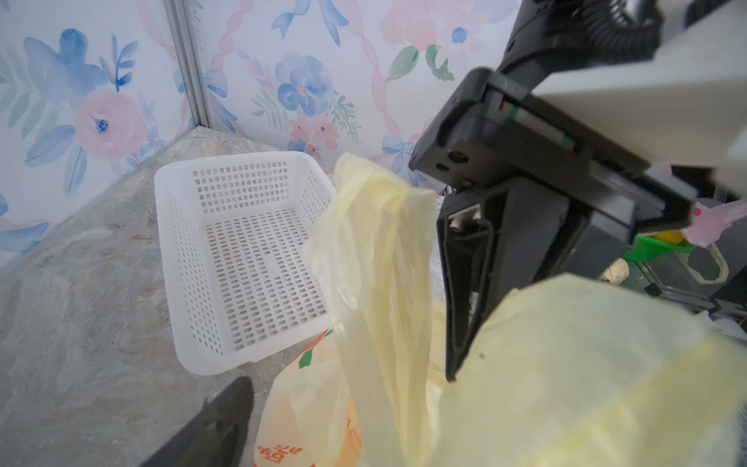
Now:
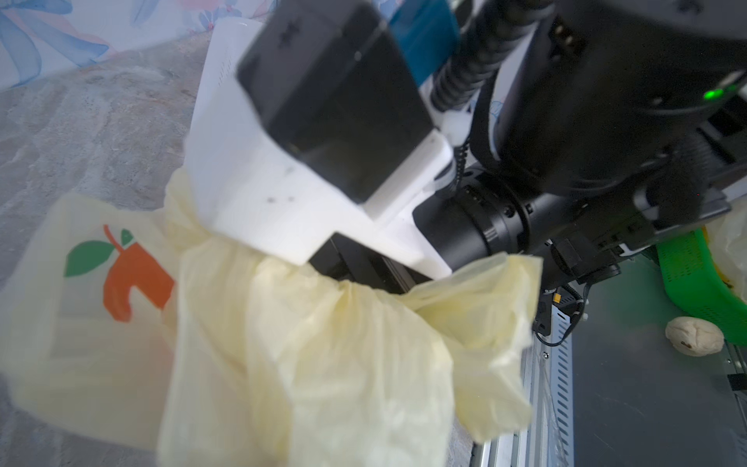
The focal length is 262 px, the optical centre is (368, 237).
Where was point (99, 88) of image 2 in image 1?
[53, 267]
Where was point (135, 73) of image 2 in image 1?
[83, 238]
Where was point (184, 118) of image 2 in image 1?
[143, 262]
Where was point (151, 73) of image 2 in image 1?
[99, 232]
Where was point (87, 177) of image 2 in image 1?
[70, 358]
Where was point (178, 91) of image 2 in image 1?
[130, 239]
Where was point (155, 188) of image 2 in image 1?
[138, 341]
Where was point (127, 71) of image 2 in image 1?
[75, 239]
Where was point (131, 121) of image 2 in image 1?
[95, 286]
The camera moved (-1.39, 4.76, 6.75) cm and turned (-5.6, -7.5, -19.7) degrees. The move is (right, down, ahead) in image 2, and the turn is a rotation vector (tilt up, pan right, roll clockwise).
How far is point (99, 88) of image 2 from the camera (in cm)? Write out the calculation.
Match in image 1: (53, 267)
Lens distortion: small, but non-square pixels can throw off triangulation
Depth ≈ 36.2 cm
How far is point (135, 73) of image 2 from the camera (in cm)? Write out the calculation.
Match in image 1: (83, 238)
Lens distortion: small, but non-square pixels can throw off triangulation
Depth ≈ 39.5 cm
